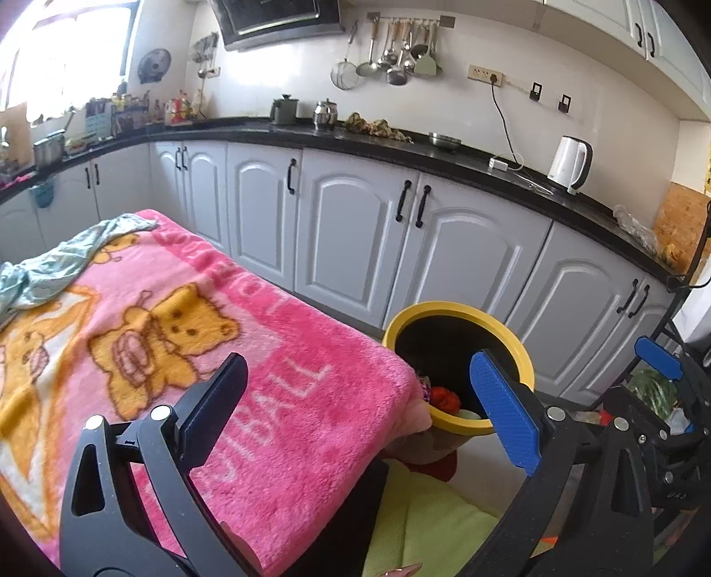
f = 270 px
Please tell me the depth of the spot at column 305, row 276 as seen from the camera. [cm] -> 108 cm
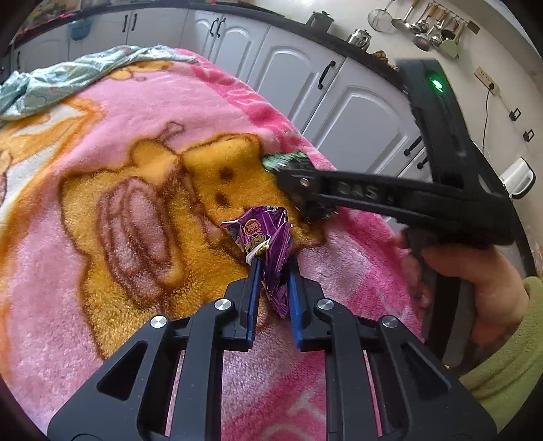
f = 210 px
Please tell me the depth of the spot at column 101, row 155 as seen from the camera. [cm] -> 14 cm
